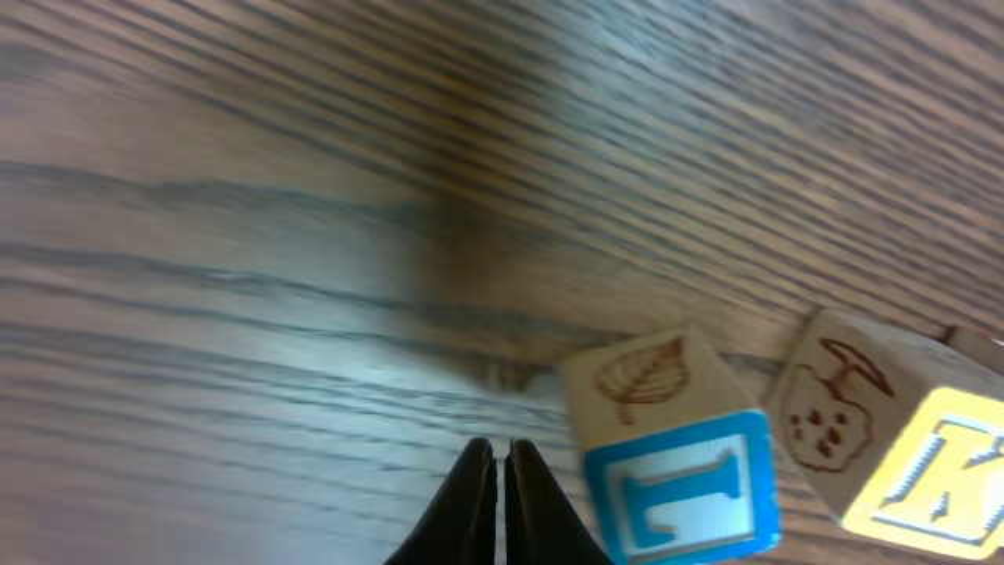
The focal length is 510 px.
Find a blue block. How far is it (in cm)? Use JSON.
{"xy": [681, 481], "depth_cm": 8.2}
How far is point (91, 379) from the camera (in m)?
0.11
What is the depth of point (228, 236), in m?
0.10
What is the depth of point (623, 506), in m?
0.08
